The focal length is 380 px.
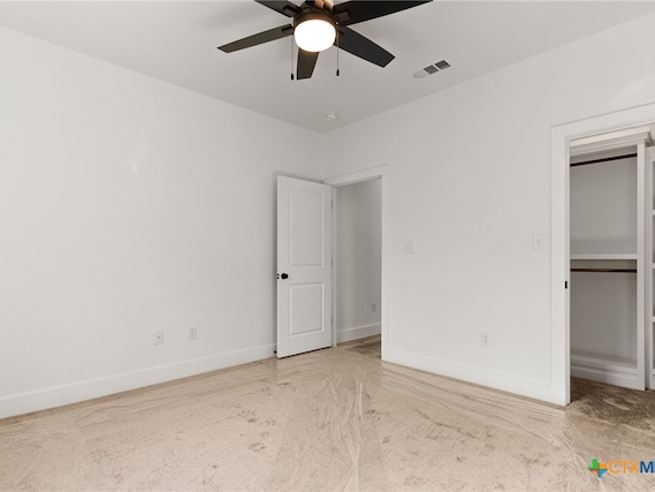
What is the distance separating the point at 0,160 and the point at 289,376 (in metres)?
2.86

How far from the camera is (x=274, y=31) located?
2198 mm

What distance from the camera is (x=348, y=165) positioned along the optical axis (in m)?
4.63

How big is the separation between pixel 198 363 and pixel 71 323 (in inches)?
46.4

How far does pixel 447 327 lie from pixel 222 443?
2275 millimetres

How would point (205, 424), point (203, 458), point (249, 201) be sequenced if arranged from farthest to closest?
1. point (249, 201)
2. point (205, 424)
3. point (203, 458)

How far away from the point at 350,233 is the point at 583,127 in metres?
2.97

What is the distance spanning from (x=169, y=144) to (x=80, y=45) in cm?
98

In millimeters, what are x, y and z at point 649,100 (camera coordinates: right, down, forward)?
(2181, -982, 2629)

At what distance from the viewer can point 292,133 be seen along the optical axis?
181 inches

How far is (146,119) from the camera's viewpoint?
3.39 m

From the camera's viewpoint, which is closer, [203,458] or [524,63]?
[203,458]

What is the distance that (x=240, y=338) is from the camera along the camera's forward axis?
13.2ft

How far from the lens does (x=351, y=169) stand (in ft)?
15.0

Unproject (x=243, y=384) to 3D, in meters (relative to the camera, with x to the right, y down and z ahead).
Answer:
(-0.75, 1.23, 3.36)

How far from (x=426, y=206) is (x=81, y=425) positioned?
3.38 metres

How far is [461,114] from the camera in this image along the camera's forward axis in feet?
11.8

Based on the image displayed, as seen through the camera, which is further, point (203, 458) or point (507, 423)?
point (507, 423)

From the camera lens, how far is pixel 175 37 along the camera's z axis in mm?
2774

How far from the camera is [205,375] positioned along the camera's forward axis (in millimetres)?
3630

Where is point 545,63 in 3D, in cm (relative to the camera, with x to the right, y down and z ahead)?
(173, -145, 308)

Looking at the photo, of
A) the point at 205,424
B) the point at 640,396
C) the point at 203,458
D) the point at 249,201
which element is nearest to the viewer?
the point at 203,458
